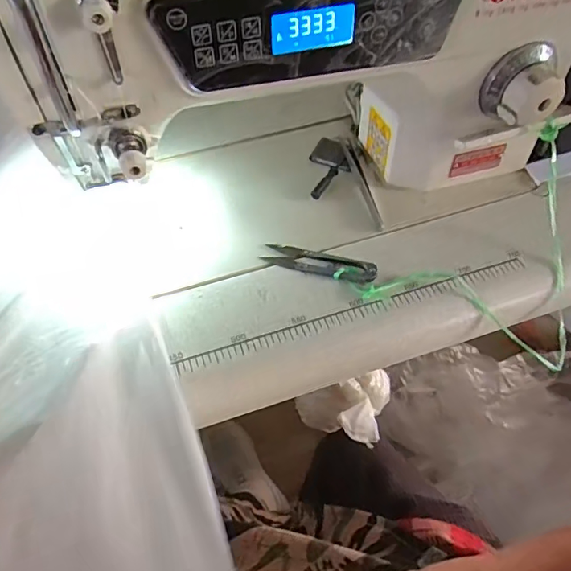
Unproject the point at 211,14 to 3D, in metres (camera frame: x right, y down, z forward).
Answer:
(-0.044, -0.162, 0.296)

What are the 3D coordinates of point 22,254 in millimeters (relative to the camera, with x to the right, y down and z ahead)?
(-217, -26, 409)

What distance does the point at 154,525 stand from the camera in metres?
0.279

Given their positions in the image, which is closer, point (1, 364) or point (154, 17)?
point (154, 17)

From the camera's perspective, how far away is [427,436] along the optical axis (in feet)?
2.766

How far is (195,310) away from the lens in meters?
0.399

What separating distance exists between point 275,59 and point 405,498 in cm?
39.9

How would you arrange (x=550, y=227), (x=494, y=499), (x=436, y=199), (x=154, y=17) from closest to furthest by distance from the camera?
(x=154, y=17)
(x=550, y=227)
(x=436, y=199)
(x=494, y=499)

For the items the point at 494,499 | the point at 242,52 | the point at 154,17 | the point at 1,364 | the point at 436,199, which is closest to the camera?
the point at 154,17

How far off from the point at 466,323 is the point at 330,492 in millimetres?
267

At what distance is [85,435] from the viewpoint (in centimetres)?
31.0

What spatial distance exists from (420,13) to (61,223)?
0.330m

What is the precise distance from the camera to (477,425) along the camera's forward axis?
2.542 feet

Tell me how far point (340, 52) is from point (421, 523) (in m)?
0.399

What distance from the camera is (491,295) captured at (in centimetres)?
40.2

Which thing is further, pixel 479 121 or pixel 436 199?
pixel 436 199

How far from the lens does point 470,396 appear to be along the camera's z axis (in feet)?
2.648

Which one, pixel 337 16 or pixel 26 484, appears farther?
pixel 337 16

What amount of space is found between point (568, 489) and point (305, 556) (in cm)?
47.7

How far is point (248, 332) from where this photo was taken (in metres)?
0.388

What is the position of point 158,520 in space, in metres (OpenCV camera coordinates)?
(-0.072, 0.133, 0.281)

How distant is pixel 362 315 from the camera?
0.393 m

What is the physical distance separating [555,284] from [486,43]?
0.196 metres
